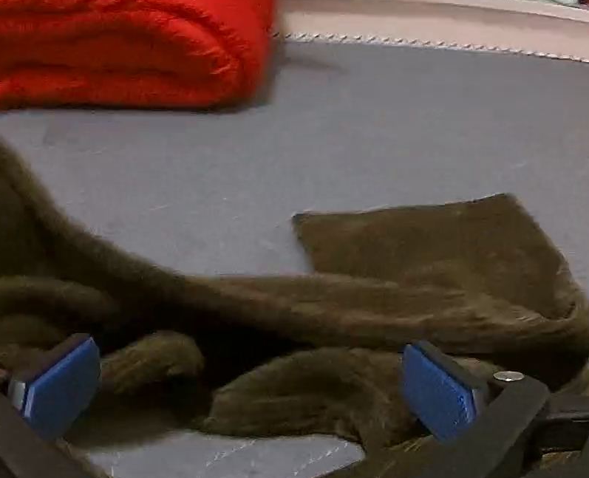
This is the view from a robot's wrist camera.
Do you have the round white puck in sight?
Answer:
nope
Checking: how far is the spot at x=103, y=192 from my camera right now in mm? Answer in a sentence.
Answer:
Seen from the camera, the spot at x=103, y=192 lies at a depth of 628 mm.
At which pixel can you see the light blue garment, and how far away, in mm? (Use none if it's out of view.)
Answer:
none
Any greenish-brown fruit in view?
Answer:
nope
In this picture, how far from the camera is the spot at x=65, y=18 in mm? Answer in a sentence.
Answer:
The depth of the spot at x=65, y=18 is 782 mm.
